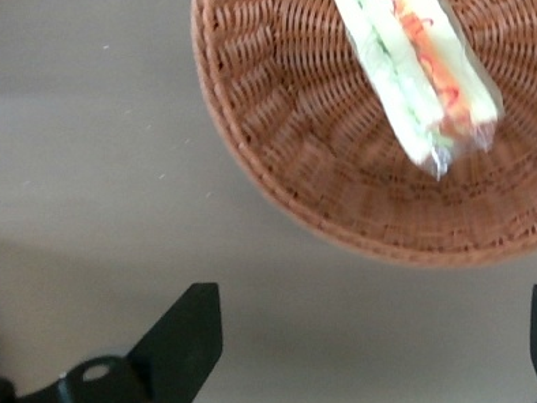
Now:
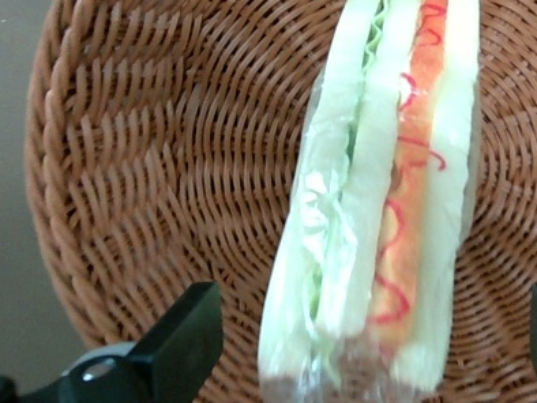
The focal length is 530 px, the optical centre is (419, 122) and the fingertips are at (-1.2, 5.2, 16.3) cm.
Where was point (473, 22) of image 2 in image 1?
out of view
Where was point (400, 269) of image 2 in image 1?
[443, 80]
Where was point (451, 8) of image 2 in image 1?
out of view
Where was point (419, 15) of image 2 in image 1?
out of view
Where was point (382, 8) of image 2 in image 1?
out of view
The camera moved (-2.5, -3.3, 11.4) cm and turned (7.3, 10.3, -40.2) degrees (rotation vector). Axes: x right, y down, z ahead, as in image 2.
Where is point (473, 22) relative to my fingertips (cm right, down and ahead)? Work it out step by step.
In image 1: out of view, so can't triangulate
Depth ~ 18.4 cm
Right of the camera = (x - centre x) * depth / focal length = (473 - 419) * 18.4 / 530 = 1.9 cm
Down from the camera = (y - centre y) * depth / focal length = (22 - 122) * 18.4 / 530 = -3.5 cm
From the fingertips = (right, down, depth) - fingertips = (1.9, -3.5, 18.4) - (-1.2, 5.2, 16.3) = (3.1, -8.7, 2.1) cm
If I closed now, would that point be between the fingertips? no
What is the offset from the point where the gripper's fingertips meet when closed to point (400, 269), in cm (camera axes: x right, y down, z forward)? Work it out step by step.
In image 1: (443, 80)
Lens distortion: small
With the camera's turn undone = (443, 80) rotated by (-7.3, -10.3, 40.2) degrees = (354, 136)
Disparity in y = 136 - 269 = -133 px
Pixels from centre = 136 - 122 = 14 px
Depth = (focal length * move down - pixels from centre * move ahead) / disparity = (530 * (-3.3) - 14 * 11.4) / (-133) = (-1749 - 159.6) / (-133) = -1908.6 / (-133) = 14.4 cm
Right of the camera = (x - centre x) * depth / focal length = (400 - 419) * 14.4 / 530 = -0.5 cm
Down from the camera = (y - centre y) * depth / focal length = (269 - 122) * 14.4 / 530 = 4.0 cm
From the fingertips = (right, down, depth) - fingertips = (-0.5, 4.0, 14.4) - (-1.2, 5.2, 16.3) = (0.7, -1.2, -1.9) cm
If I closed now, would that point be between the fingertips? maybe
